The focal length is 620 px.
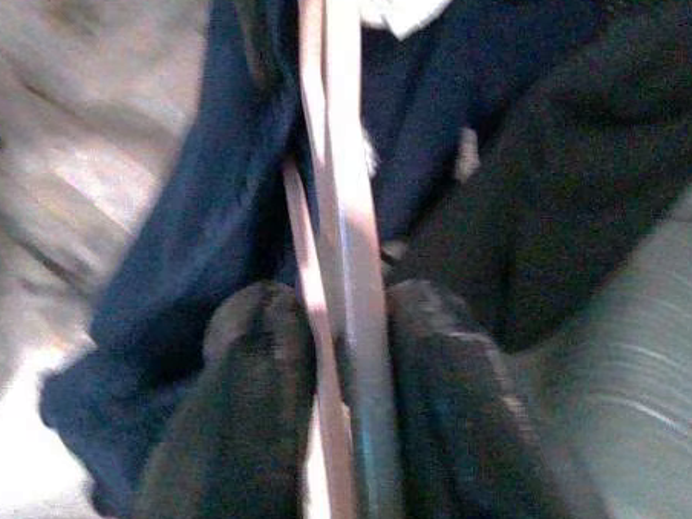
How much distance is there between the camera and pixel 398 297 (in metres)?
0.085

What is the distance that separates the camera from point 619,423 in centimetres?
60.5

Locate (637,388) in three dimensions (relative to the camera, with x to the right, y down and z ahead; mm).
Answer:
(288, 128, 634)

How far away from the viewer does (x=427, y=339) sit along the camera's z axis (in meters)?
0.075

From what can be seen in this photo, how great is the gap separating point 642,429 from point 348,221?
1.990ft

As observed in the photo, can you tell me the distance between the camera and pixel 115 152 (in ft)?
3.553

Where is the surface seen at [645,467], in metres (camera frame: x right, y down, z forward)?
(0.267, 0.187, 0.572)

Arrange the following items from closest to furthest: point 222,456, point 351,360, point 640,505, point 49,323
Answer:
1. point 222,456
2. point 351,360
3. point 640,505
4. point 49,323

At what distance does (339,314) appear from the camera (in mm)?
86

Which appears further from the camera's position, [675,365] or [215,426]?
[675,365]

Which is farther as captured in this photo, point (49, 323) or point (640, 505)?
point (49, 323)

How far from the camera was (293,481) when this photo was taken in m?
0.060

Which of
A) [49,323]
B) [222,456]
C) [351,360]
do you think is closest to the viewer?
[222,456]

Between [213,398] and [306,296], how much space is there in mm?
53

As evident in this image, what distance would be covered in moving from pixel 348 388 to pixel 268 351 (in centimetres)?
1.2

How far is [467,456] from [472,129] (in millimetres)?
539

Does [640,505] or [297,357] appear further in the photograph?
[640,505]

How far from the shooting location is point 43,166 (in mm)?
997

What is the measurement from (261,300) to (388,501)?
0.030 meters

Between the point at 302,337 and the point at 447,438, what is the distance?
23 mm

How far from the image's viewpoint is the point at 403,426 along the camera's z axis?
2.95 inches

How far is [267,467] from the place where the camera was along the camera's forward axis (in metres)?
0.061

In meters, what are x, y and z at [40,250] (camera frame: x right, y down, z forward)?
(-0.464, -0.014, 0.899)
